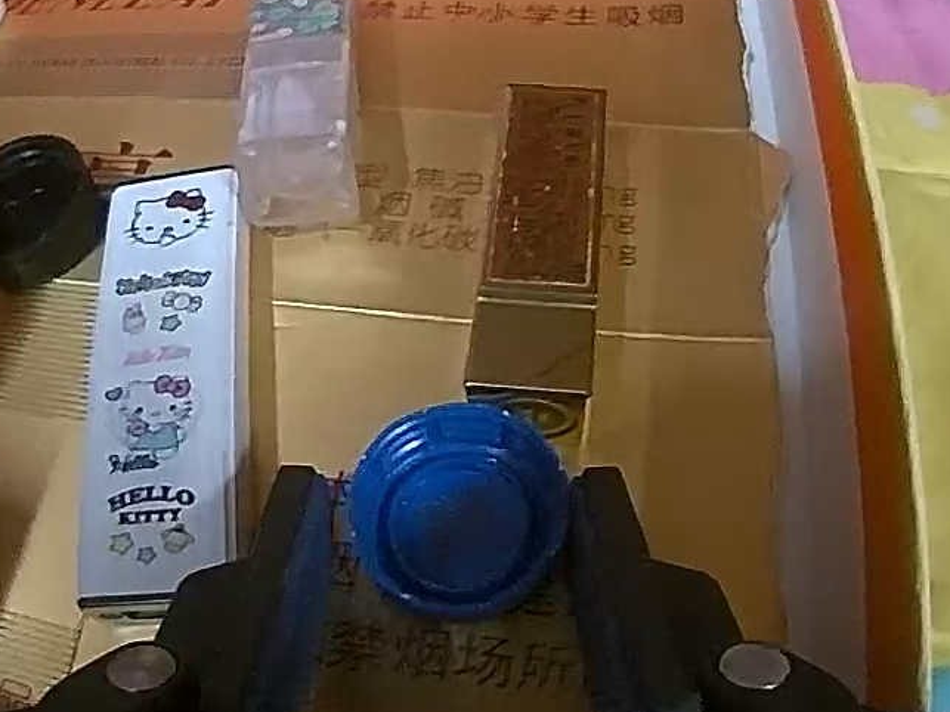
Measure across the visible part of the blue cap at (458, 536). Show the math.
True span ≈ 2.9 cm
Opposite edges: (458, 402), (458, 618)
Span in pixels = 618 - 402 = 216 px
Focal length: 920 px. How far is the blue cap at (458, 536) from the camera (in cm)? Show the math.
Distance = focal length × true span / span in pixels = 920 × 2.9 / 216 = 12.4 cm
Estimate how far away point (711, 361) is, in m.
0.144
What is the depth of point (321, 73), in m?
0.159
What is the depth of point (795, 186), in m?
0.159
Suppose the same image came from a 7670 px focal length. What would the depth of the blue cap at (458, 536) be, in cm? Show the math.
Distance = focal length × true span / span in pixels = 7670 × 2.9 / 216 = 103.0 cm
